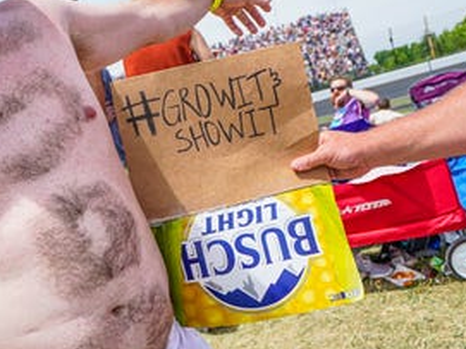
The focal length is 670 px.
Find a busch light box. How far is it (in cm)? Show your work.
Location: (234, 188)
Edges: (190, 67), (286, 315)
Span in pixels = √((286 − 190)² + (315 − 67)²) = 266 px
True span ≈ 36.7 cm
Distance = focal length × true span / span in pixels = 670 × 36.7 / 266 = 92.4 cm
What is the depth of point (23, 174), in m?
0.842
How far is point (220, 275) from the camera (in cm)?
94.1
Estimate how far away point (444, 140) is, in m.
0.873
